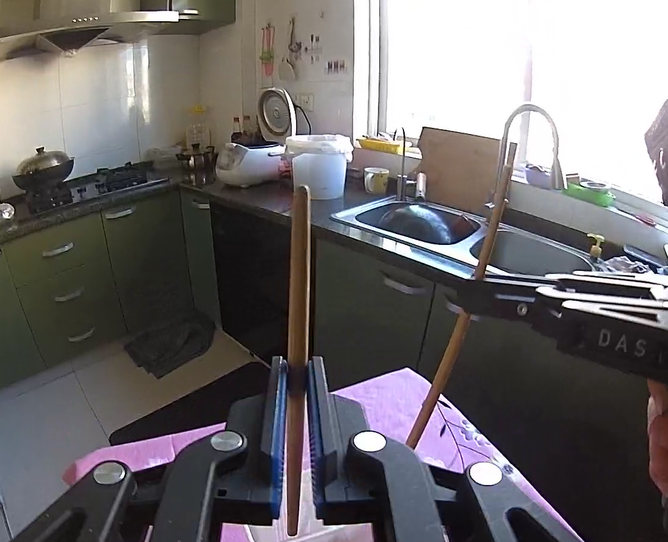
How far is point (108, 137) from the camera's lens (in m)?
1.709

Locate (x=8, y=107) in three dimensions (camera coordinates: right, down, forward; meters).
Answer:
(-1.596, -0.851, 1.193)

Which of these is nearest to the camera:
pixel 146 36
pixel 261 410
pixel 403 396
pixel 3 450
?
pixel 261 410

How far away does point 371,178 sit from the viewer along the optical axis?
1390 millimetres

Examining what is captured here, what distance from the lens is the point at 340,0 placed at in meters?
1.345

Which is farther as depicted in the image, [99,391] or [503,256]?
[99,391]

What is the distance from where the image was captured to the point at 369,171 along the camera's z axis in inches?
55.26

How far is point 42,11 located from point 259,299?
1.673m

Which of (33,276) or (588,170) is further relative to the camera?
(33,276)

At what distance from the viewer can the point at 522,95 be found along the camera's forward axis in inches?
45.52

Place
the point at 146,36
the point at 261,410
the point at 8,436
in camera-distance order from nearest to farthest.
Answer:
the point at 261,410 < the point at 8,436 < the point at 146,36

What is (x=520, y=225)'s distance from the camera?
3.864 feet

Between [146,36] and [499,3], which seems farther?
[146,36]

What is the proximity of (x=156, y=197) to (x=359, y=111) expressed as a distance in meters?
0.992

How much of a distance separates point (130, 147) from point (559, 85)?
83.68 inches

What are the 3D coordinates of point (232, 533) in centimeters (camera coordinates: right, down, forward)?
(-11.3, 31.5, 35.4)

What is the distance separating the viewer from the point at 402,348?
1.022 meters

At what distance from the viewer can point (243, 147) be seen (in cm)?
139.9

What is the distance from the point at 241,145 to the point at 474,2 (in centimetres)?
113.0

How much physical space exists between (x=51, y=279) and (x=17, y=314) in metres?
0.234

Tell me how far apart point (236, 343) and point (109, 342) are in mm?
707

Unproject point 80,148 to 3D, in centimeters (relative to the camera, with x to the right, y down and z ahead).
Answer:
(-134.7, -67.8, 160.3)

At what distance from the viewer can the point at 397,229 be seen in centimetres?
111.6
